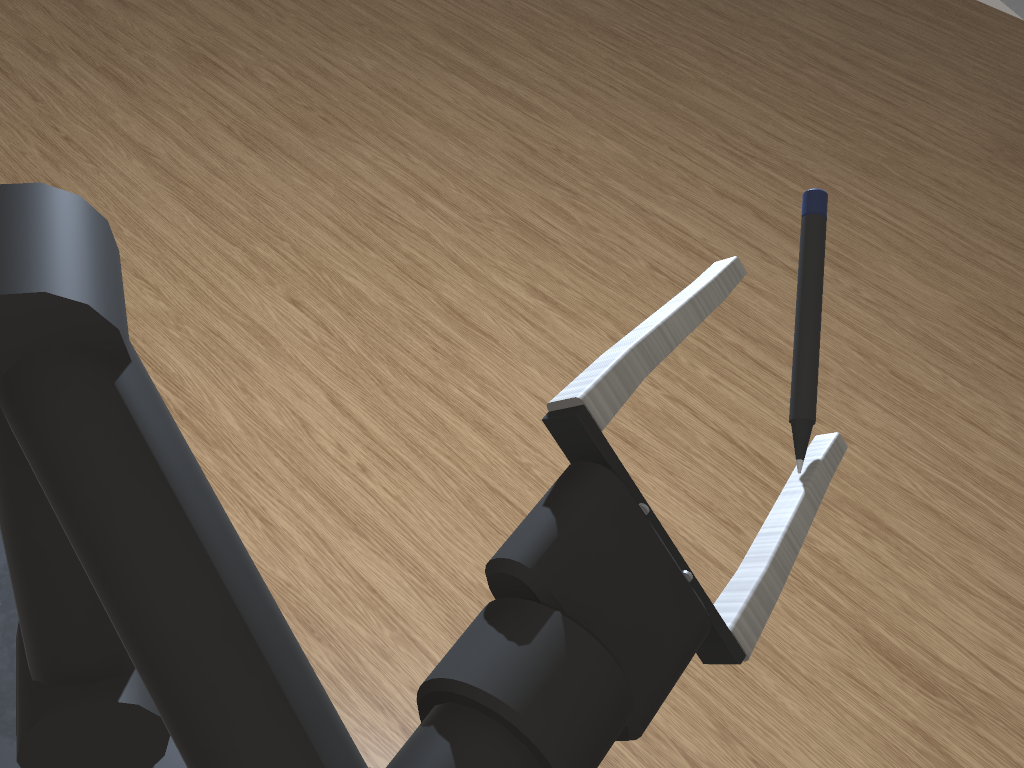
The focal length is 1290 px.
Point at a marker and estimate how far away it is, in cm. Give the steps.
Pixel: (808, 320)
Edges: (799, 473), (816, 189)
Apparent size = √((816 - 799)² + (473 - 189)²) = 285 px
True size ≈ 13.8 cm
Depth = focal length × true size / apparent size = 1290 × 13.8 / 285 = 62.5 cm
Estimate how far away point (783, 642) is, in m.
2.076
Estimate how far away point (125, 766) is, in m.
0.578
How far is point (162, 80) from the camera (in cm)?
332.0
